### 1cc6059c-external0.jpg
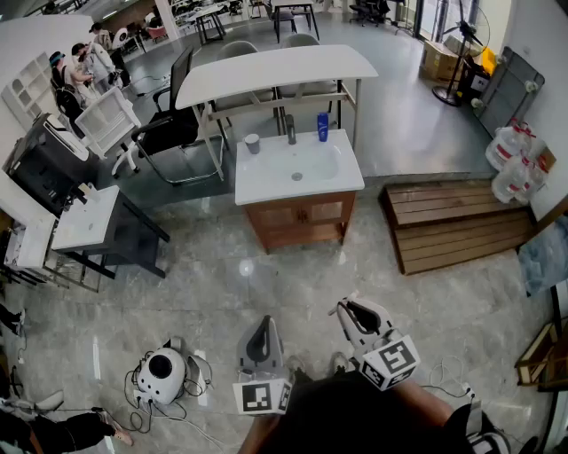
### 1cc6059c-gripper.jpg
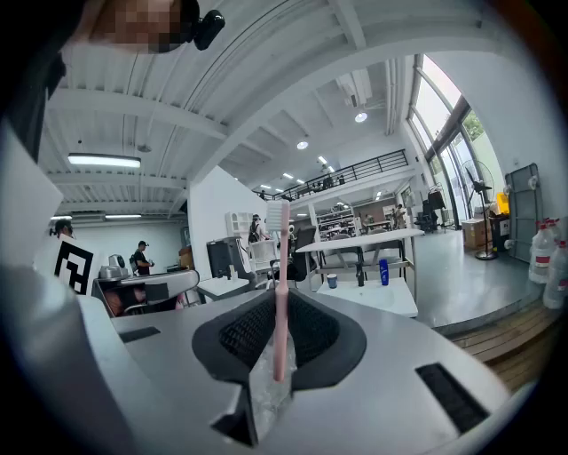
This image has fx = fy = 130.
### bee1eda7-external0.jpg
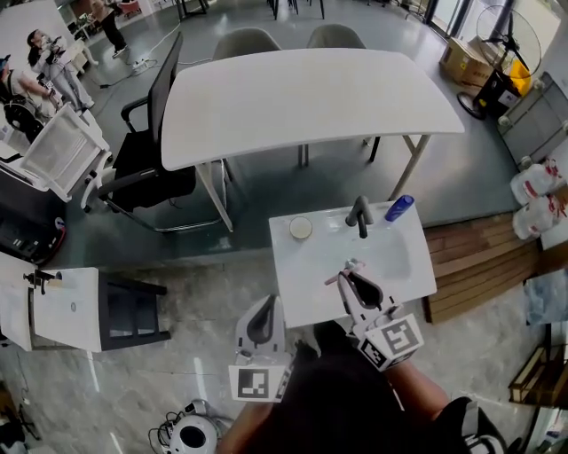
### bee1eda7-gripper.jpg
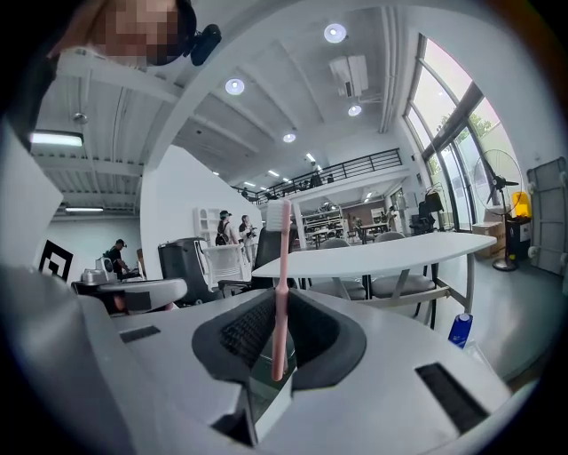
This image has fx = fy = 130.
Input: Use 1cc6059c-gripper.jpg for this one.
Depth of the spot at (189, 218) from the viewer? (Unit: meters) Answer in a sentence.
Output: The camera sees the spot at (189, 218) at a depth of 2.42 meters.
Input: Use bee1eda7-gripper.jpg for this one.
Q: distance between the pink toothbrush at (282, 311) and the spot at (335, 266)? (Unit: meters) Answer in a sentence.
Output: The Euclidean distance from the pink toothbrush at (282, 311) to the spot at (335, 266) measures 0.50 meters.
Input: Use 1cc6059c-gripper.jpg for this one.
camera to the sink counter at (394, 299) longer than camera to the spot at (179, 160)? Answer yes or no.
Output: No.
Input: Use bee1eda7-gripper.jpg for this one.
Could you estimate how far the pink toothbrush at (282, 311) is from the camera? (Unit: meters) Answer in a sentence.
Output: The pink toothbrush at (282, 311) appears at a camera distance of 0.10 meters.
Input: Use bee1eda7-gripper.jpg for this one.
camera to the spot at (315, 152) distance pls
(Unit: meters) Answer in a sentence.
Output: The camera depth at the spot at (315, 152) is 5.80 meters.
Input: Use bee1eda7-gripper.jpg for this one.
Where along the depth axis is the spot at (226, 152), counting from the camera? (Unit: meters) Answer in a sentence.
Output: The distance from the camera to the spot at (226, 152) is 5.83 meters.
